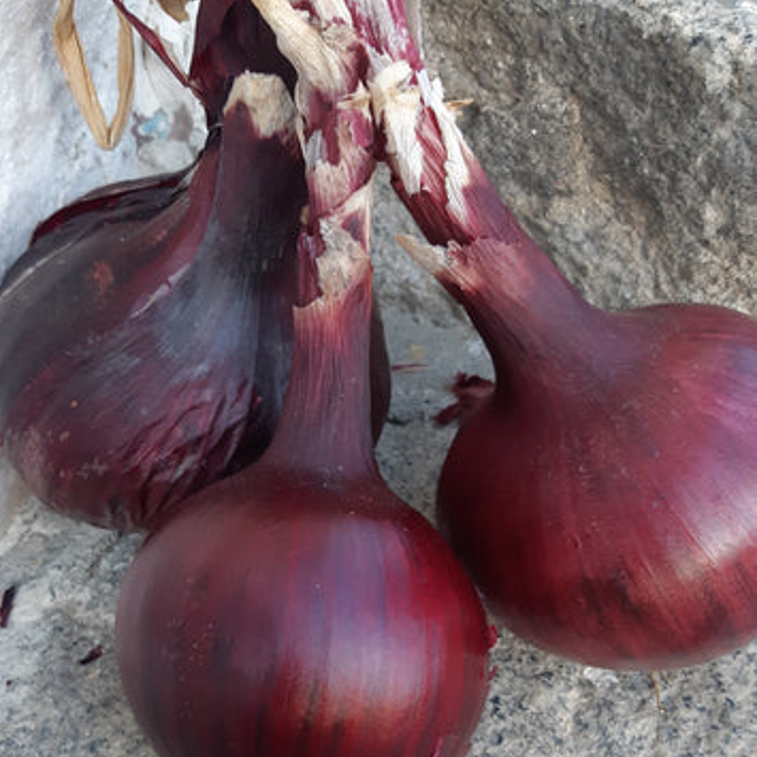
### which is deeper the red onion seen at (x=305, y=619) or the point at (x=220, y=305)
the point at (x=220, y=305)

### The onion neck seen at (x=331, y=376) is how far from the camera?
about 380 millimetres

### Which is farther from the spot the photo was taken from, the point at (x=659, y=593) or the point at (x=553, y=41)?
the point at (x=553, y=41)

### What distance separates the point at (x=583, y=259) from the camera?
about 492 millimetres

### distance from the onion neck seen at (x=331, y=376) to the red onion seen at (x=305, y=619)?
about 59 millimetres

